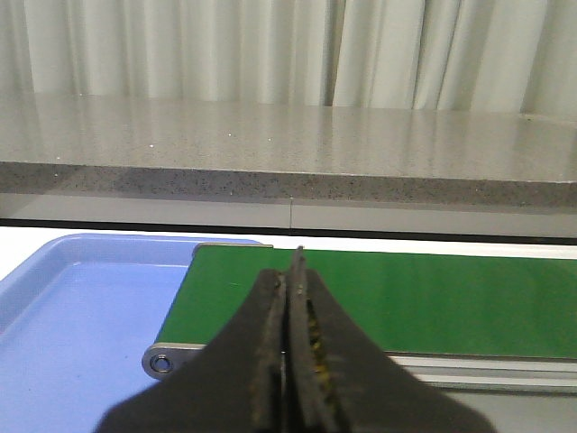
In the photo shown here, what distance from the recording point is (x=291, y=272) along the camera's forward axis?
0.391 ft

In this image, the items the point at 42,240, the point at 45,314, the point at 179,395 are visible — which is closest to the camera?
the point at 179,395

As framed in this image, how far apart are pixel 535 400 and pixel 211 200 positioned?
434 millimetres

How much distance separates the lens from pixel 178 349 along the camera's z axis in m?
0.300

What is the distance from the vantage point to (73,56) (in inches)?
43.57

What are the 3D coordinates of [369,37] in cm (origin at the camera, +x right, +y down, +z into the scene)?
(20.1, -40.0, 111.8)

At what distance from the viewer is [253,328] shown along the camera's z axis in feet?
0.279

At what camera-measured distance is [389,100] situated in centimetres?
117.1

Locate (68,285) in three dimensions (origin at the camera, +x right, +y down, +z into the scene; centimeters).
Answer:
(-23.9, 9.6, 48.3)

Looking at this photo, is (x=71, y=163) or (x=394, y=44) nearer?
(x=71, y=163)

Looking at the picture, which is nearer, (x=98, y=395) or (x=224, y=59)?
(x=98, y=395)

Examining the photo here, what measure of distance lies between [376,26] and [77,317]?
956mm

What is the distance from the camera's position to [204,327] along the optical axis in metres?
0.325

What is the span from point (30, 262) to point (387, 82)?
36.93 inches

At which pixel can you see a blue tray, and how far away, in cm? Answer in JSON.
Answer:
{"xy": [73, 308], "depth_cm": 44.4}

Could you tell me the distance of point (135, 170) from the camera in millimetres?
595

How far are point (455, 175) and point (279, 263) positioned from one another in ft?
1.052

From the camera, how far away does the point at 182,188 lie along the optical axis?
1.991 feet
